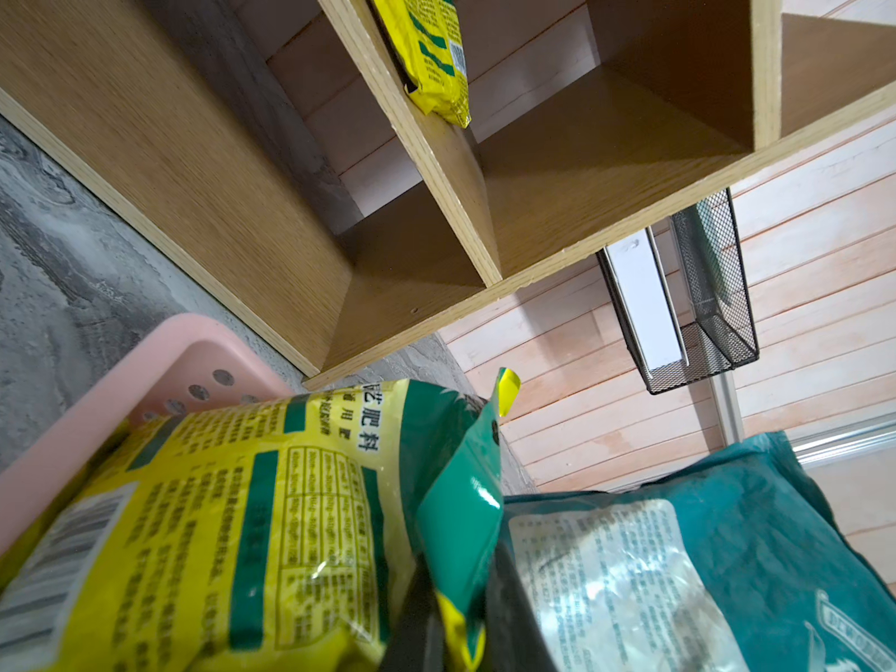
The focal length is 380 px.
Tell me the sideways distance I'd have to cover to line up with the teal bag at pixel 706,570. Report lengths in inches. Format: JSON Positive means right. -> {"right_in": 4.0}
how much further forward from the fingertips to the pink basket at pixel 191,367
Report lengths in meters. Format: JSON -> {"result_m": 0.066}
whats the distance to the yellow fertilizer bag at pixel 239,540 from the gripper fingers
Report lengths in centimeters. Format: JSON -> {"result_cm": 5.2}
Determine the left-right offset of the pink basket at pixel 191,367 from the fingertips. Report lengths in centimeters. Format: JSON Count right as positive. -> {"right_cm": -10.7}
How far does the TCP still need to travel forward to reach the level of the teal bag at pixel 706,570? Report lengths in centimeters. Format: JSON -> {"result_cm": 3.8}
